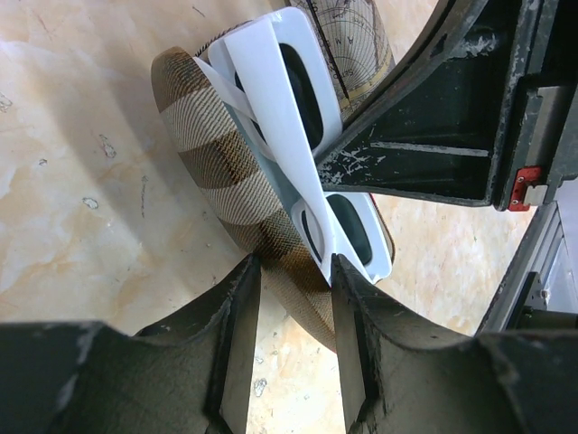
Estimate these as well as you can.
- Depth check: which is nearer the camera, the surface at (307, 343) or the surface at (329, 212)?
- the surface at (329, 212)
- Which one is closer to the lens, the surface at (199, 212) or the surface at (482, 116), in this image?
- the surface at (482, 116)
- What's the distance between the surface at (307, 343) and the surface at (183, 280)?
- ~9.3 cm
